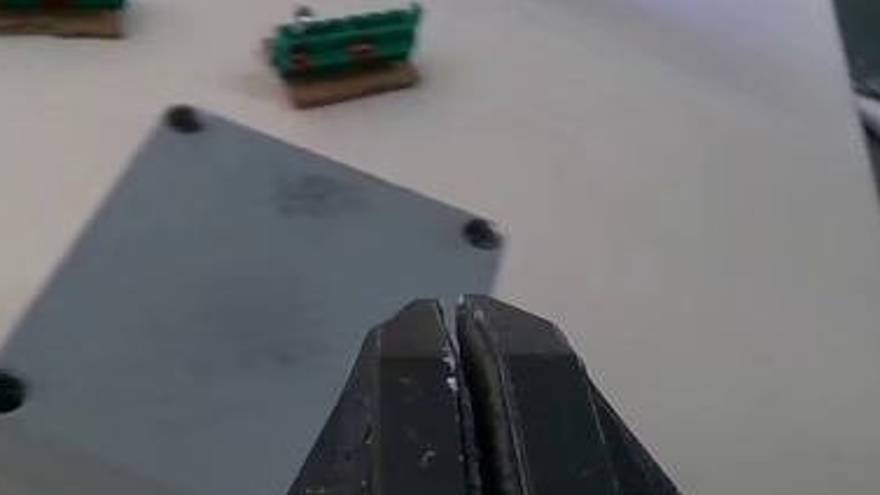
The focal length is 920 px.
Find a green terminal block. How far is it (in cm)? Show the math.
Location: (348, 57)
Opposite edges: (267, 58), (411, 52)
Apparent size = √((411 - 267)² + (58 - 52)²) = 144 px
True size ≈ 4.5 cm
Distance = focal length × true size / apparent size = 920 × 4.5 / 144 = 28.8 cm
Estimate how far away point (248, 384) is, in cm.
14.2
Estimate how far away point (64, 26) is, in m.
0.261
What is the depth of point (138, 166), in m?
0.166
